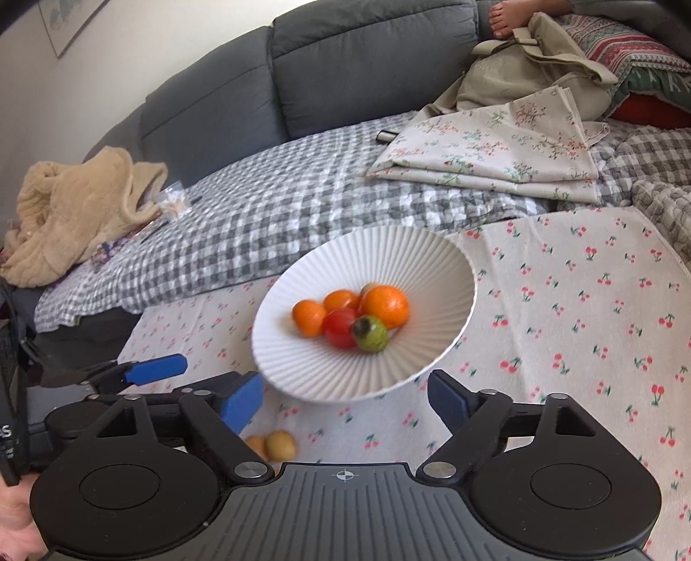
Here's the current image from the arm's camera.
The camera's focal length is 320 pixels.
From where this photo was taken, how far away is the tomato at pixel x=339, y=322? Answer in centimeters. 28.9 centimeters.
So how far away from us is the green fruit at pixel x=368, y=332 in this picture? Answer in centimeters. 26.0 centimeters.
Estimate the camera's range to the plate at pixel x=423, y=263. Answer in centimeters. 31.8 centimeters.
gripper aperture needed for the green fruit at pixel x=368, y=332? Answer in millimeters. 27 millimeters.
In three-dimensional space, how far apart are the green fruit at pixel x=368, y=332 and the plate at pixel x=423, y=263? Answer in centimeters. 10.4 centimeters.
